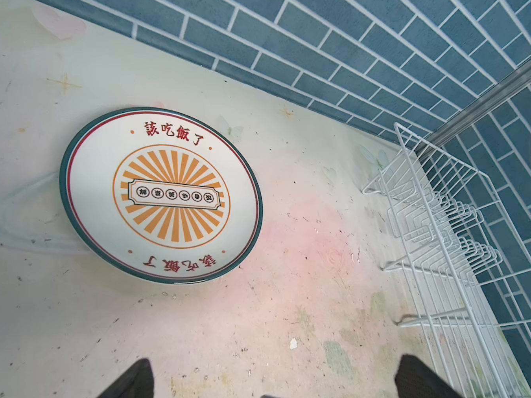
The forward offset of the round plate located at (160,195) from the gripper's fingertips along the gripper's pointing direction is 21.0 centimeters.
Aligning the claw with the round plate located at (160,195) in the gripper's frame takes 12.3 centimeters left and 2.4 centimeters down.
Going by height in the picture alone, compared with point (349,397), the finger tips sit higher.
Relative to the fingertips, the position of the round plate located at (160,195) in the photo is higher.
